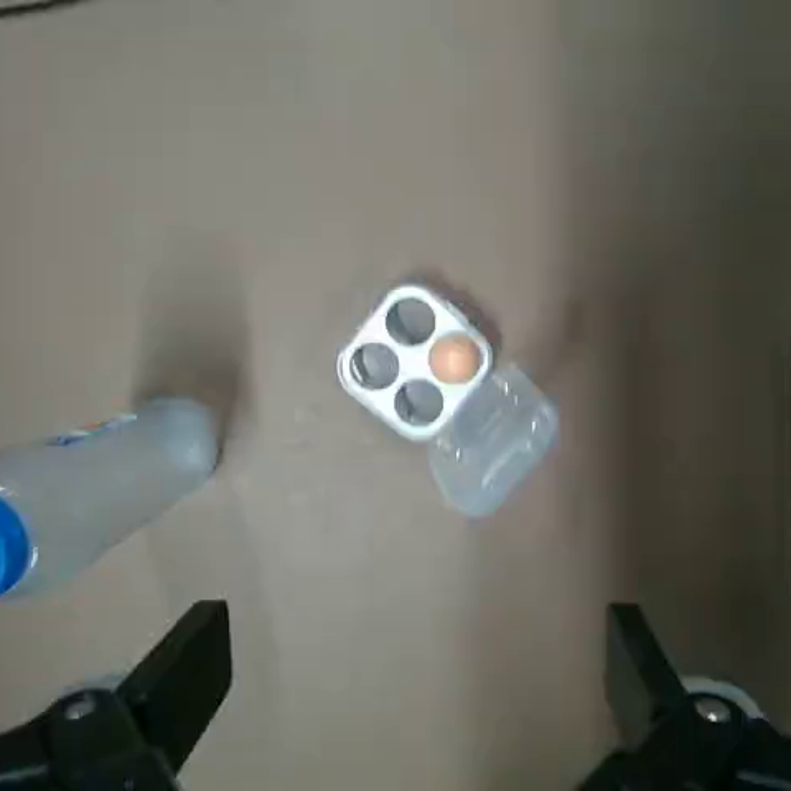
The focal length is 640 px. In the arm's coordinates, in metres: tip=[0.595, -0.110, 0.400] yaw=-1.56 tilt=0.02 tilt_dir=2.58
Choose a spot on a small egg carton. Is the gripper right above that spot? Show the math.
Small egg carton: pixel (384, 371)
Going straight down, the gripper lands at: (457, 405)
Offset right in the image ≈ -0.061 m
Offset up in the image ≈ 0.025 m
Image right, in the arm's axes = (cos(yaw), sin(yaw)) = (cos(-1.56), sin(-1.56)) = (0.011, -1.000)
Image up, in the arm's axes = (-sin(yaw), cos(yaw)) = (1.000, 0.011)
Move = offset right × image right + offset up × image up = -0.061 × (0.011, -1.000) + 0.025 × (1.000, 0.011) = (0.024, 0.061) m
Target = tip + move = (0.595, -0.110) + (0.024, 0.061) = (0.619, -0.049) m
Length of the move = √(0.024² + 0.061²) = 0.066 m
Lined up (within 0.02 m)? 0.066 ≥ 0.02, so no
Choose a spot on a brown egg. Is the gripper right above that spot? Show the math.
Brown egg: pixel (455, 358)
Going straight down, the gripper lands at: (457, 405)
Offset right in the image ≈ -0.002 m
Offset up in the image ≈ 0.038 m
Image right, in the arm's axes = (cos(yaw), sin(yaw)) = (cos(-1.56), sin(-1.56)) = (0.011, -1.000)
Image up, in the arm's axes = (-sin(yaw), cos(yaw)) = (1.000, 0.011)
Move = offset right × image right + offset up × image up = -0.002 × (0.011, -1.000) + 0.038 × (1.000, 0.011) = (0.038, 0.002) m
Target = tip + move = (0.595, -0.110) + (0.038, 0.002) = (0.633, -0.108) m
Length of the move = √(0.038² + 0.002²) = 0.038 m
Lined up (within 0.02 m)? 0.038 ≥ 0.02, so no
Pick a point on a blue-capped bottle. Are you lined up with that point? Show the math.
Blue-capped bottle: pixel (18, 519)
Going straight down, the gripper lands at: (457, 405)
Offset right in the image ≈ -0.227 m
Offset up in the image ≈ -0.035 m
Image right, in the arm's axes = (cos(yaw), sin(yaw)) = (cos(-1.56), sin(-1.56)) = (0.011, -1.000)
Image up, in the arm's axes = (-sin(yaw), cos(yaw)) = (1.000, 0.011)
Move = offset right × image right + offset up × image up = -0.227 × (0.011, -1.000) + (-0.035) × (1.000, 0.011) = (-0.037, 0.227) m
Target = tip + move = (0.595, -0.110) + (-0.037, 0.227) = (0.558, 0.117) m
Length of the move = √((-0.037)² + 0.227²) = 0.230 m
Lined up (within 0.02 m)? 0.230 ≥ 0.02, so no
